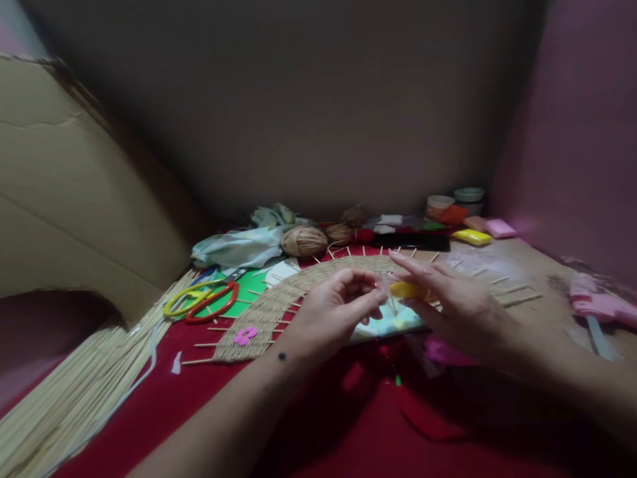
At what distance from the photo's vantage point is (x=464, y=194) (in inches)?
17.82

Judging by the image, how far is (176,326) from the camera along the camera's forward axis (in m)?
0.356

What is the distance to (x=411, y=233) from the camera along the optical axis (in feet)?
1.531

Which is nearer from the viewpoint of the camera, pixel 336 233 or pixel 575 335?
pixel 575 335

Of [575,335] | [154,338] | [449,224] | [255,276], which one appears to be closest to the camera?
[575,335]

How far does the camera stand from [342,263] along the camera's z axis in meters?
0.396

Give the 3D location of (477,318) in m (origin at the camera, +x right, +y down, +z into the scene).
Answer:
(0.117, 0.078, 0.140)

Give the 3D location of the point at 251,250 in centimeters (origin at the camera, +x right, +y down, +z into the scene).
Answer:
(-12.9, 2.9, 44.5)

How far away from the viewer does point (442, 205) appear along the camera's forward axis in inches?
18.65

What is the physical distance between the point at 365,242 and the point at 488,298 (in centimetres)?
31.8

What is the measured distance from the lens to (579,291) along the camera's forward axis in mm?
224

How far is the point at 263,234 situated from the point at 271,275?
0.353 feet

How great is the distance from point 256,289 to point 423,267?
1.002ft

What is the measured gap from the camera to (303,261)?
44.6cm

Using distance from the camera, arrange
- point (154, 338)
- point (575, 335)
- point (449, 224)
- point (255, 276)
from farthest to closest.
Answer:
point (449, 224)
point (255, 276)
point (154, 338)
point (575, 335)

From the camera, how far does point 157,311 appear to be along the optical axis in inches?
14.89

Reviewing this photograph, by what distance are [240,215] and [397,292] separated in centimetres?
45.6

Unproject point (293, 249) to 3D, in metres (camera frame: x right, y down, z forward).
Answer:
(-0.046, 0.028, 0.426)

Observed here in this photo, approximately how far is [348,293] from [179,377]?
240 mm

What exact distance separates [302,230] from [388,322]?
26.8cm

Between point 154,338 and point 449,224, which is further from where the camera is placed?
point 449,224

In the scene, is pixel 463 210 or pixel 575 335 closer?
pixel 575 335

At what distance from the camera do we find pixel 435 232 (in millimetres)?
451
